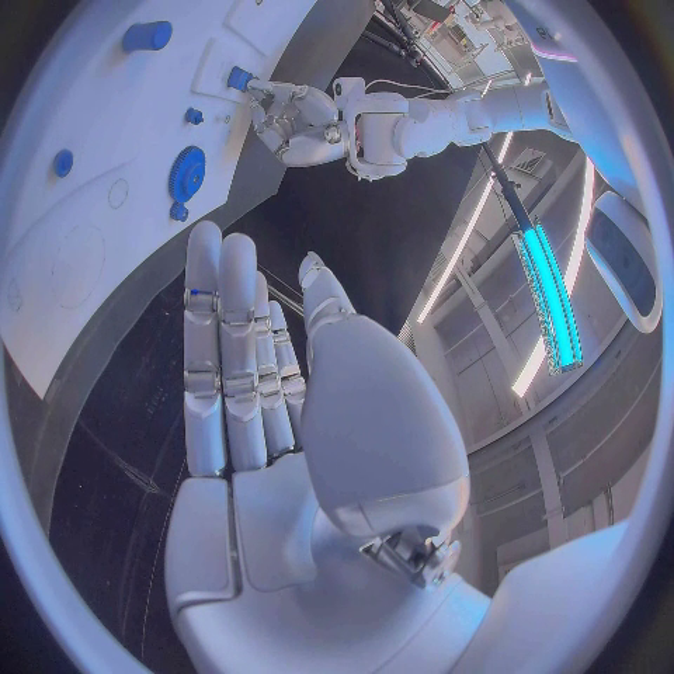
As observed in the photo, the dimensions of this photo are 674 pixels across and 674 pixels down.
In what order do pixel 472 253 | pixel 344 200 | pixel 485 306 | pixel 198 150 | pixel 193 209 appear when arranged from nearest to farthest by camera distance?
1. pixel 198 150
2. pixel 193 209
3. pixel 344 200
4. pixel 485 306
5. pixel 472 253

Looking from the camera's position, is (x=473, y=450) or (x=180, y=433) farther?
(x=473, y=450)

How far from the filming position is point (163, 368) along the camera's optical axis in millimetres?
574

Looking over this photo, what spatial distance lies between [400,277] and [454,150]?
0.943m

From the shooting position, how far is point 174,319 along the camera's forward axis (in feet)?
2.257

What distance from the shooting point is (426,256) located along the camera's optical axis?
1.278 meters

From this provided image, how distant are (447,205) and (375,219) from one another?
61.5 centimetres

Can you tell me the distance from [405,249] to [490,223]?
8.647 feet

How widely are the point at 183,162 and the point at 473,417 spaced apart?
310.7 centimetres

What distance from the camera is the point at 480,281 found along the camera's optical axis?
2.450 metres

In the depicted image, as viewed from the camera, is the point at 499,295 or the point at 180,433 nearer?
the point at 180,433

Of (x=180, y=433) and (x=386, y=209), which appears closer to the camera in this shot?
(x=180, y=433)

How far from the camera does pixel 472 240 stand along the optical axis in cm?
252.2

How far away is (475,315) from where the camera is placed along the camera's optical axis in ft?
8.009

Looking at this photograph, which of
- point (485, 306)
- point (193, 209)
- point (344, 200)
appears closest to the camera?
point (193, 209)

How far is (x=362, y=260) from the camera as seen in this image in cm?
122.9

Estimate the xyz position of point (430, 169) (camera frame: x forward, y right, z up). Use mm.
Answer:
(1029, 707, 948)

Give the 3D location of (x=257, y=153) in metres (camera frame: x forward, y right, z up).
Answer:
(0.334, -0.164, 0.331)

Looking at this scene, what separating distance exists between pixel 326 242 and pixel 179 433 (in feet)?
3.672

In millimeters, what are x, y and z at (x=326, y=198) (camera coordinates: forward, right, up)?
(1046, -24, 677)

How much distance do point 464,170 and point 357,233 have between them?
3.356ft

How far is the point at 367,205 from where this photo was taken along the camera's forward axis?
109.2 cm

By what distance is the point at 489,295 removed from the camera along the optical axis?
88.05 inches
